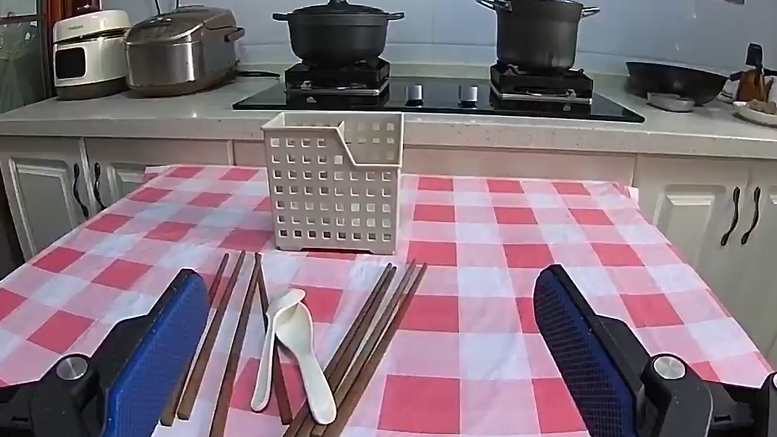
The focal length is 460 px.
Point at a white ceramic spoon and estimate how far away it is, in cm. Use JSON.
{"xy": [293, 324], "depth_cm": 36.7}
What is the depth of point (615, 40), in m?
1.202
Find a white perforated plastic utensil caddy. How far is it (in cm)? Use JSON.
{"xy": [333, 167], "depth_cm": 48.0}
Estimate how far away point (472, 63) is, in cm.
128.4
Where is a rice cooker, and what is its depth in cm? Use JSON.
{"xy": [88, 44], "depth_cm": 103.0}
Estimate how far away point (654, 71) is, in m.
1.019
